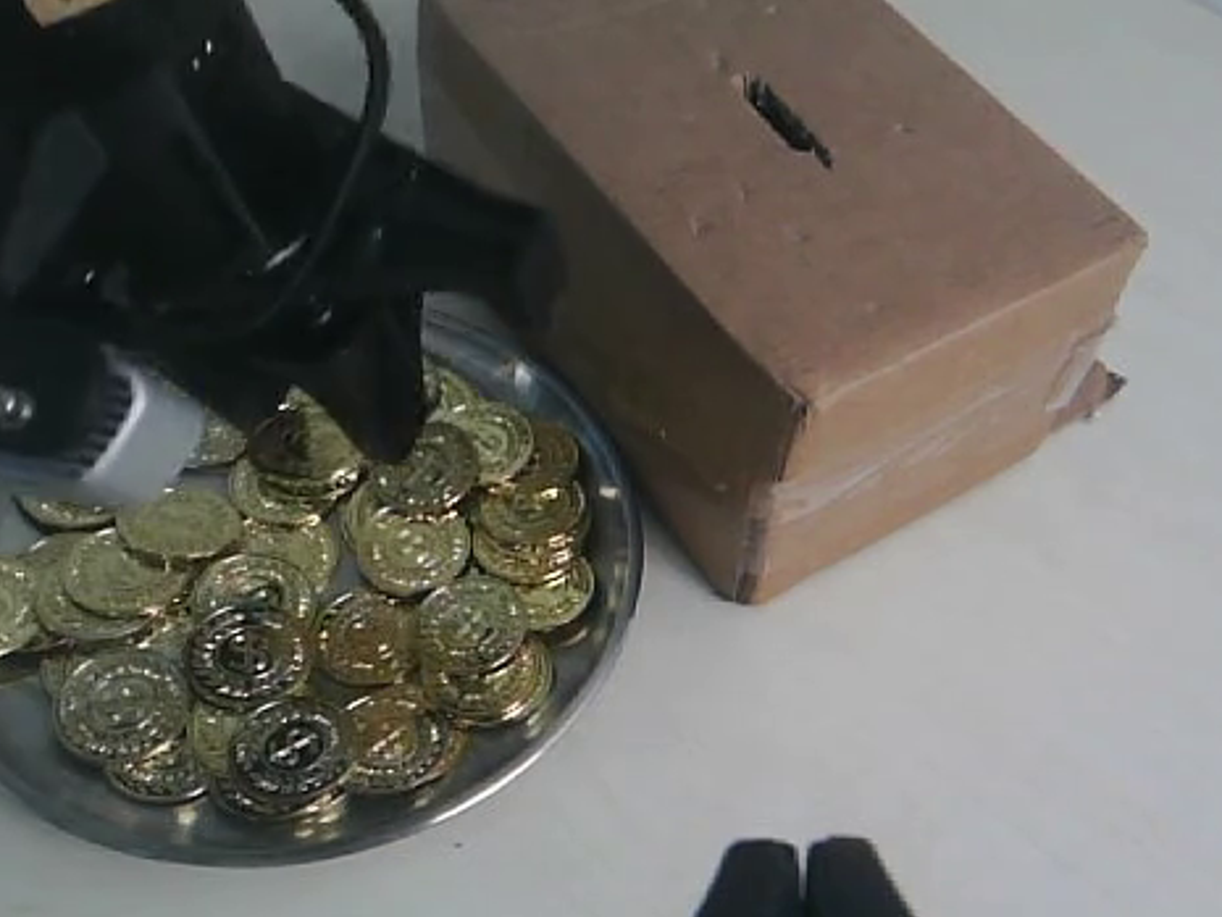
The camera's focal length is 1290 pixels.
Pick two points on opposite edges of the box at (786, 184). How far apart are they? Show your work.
Actual size ≈ 16.2 cm
Edges: (542, 348), (960, 69)
Size in pixels = √((960 - 542)² + (348 - 69)²) = 503 px
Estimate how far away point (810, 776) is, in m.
0.386
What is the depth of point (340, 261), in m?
0.277
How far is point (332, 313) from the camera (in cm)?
29.0
